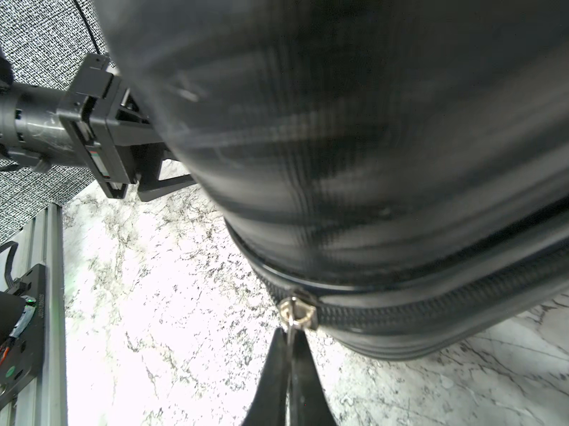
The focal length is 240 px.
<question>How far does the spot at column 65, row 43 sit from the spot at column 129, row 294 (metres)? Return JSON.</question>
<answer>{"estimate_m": 0.47}</answer>
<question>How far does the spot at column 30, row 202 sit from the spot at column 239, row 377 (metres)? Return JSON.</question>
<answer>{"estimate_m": 0.63}</answer>
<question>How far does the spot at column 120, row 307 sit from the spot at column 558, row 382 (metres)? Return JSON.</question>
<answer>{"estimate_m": 0.39}</answer>
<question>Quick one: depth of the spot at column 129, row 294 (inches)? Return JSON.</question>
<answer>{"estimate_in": 12}</answer>
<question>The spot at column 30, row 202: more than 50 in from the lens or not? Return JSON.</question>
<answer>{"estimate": false}</answer>
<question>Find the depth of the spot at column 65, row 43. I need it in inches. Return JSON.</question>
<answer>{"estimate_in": 18}</answer>
